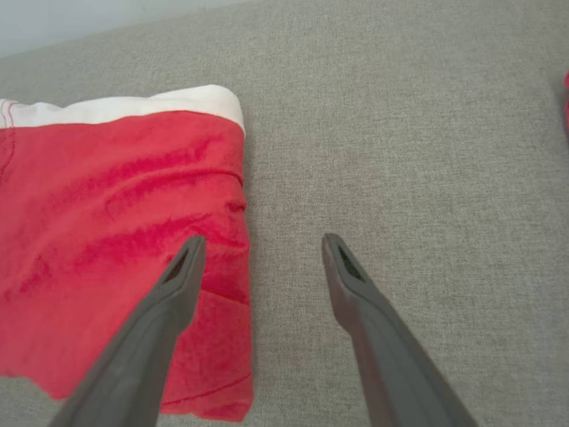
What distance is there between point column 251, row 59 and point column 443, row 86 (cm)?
14.4 centimeters.
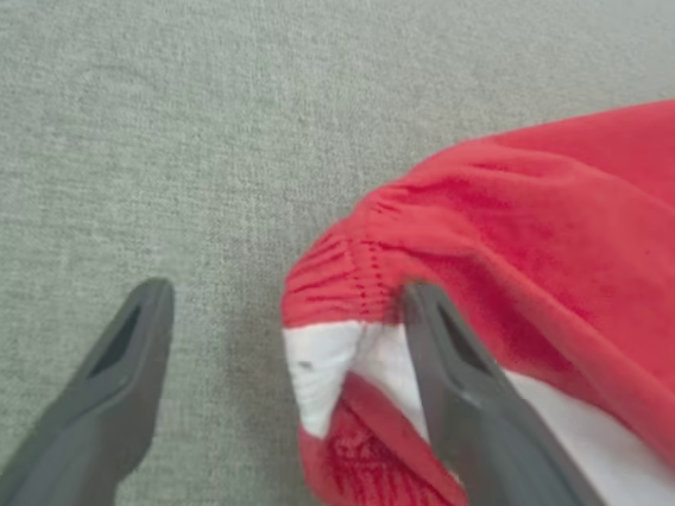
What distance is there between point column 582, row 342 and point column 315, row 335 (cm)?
5.7 centimeters.
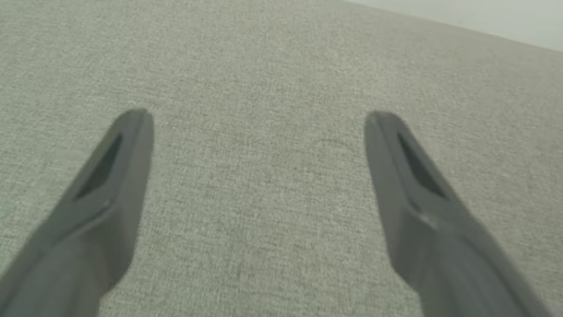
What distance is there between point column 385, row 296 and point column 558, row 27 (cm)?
59.2 centimeters.
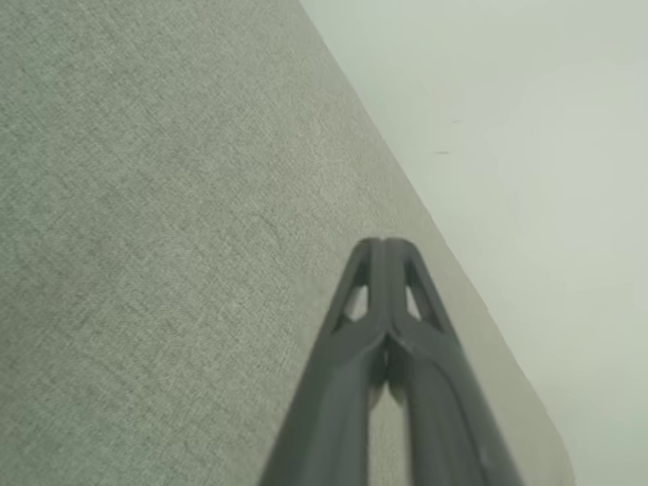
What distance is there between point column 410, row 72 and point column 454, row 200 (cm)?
18.6 centimeters.
